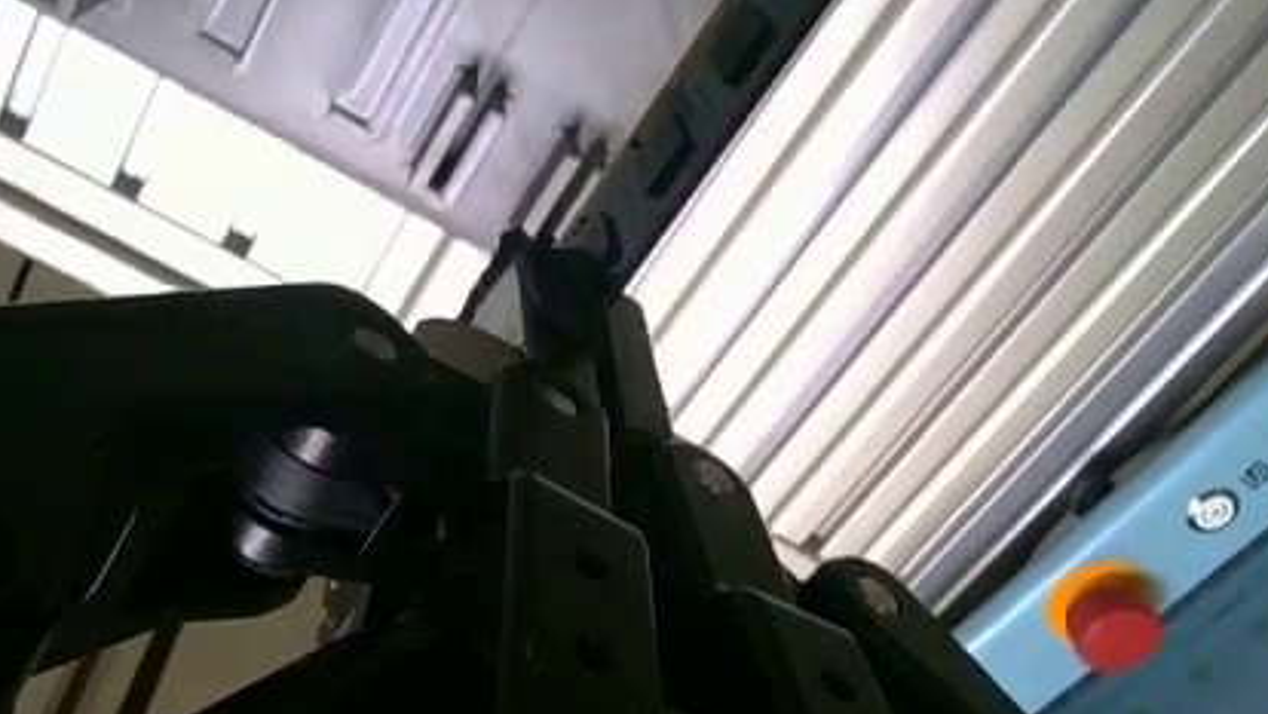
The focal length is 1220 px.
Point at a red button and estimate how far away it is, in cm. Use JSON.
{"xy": [1116, 626], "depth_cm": 39.8}
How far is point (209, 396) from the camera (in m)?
0.093
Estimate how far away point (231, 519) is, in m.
0.105
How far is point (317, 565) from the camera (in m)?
0.108
